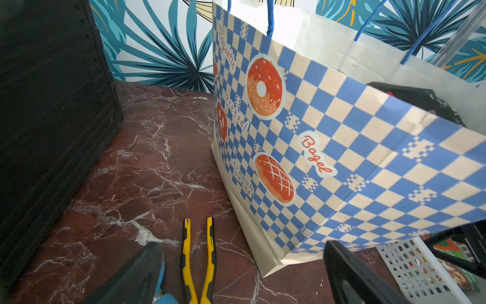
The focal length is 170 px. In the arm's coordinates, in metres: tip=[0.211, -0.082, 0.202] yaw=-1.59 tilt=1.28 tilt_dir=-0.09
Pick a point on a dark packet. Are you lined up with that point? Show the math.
Dark packet: at (420, 98)
Where the gripper would land if lowered vertically: (208, 299)
Error right in the picture ≈ 0.166 m
Error up in the picture ≈ 0.120 m
Picture right, in the arm's axes = (cos(yaw), sin(yaw)) = (cos(-1.59), sin(-1.59)) = (-0.019, -1.000)
Picture up, in the arm's axes = (-sin(yaw), cos(yaw)) = (1.000, -0.019)
Move = error right × picture right + error up × picture up = 0.166 × (-0.019, -1.000) + 0.120 × (1.000, -0.019) = (0.117, -0.168) m
New position = tip + move = (0.211, -0.082) + (0.117, -0.168) = (0.328, -0.250) m
Distance to move = √(0.117² + (-0.168)²) = 0.205 m
Lined up (within 0.02 m)? 0.205 ≥ 0.02, so no
